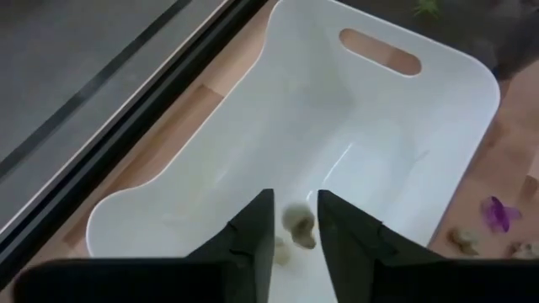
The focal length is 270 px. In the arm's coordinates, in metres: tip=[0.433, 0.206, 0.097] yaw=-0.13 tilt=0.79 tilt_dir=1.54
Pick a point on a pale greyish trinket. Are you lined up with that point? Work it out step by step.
Pale greyish trinket: at (296, 225)
Where the gripper would land if lowered straight down: (299, 235)
Gap right in the picture ≈ -0.001 m
Gap up in the picture ≈ 0.008 m
Picture right, in the arm's axes = (cos(yaw), sin(yaw)) = (cos(-0.13), sin(-0.13)) = (0.992, -0.130)
Picture up, in the arm's axes = (-sin(yaw), cos(yaw)) = (0.130, 0.992)
Move = gap right · picture right + gap up · picture up = -0.001 · (0.992, -0.130) + 0.008 · (0.130, 0.992) = (0.000, 0.008) m
Goal = tip + move = (0.433, 0.206) + (0.000, 0.008) = (0.433, 0.214) m
Distance to move = √(0.000² + 0.008²) = 0.008 m
Lined up (within 0.02 m)? 0.008 < 0.02, so yes
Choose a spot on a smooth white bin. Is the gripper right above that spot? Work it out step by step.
Smooth white bin: at (210, 151)
Where the gripper would land if lowered straight down: (299, 235)
Gap right in the picture ≈ -0.058 m
Gap up in the picture ≈ 0.053 m
Picture right, in the arm's axes = (cos(yaw), sin(yaw)) = (cos(-0.13), sin(-0.13)) = (0.992, -0.130)
Picture up, in the arm's axes = (-sin(yaw), cos(yaw)) = (0.130, 0.992)
Move = gap right · picture right + gap up · picture up = -0.058 · (0.992, -0.130) + 0.053 · (0.130, 0.992) = (-0.051, 0.060) m
Goal = tip + move = (0.433, 0.206) + (-0.051, 0.060) = (0.382, 0.266) m
Distance to move = √((-0.051)² + 0.060²) = 0.079 m
Lined up (within 0.02 m)? 0.079 ≥ 0.02, so no
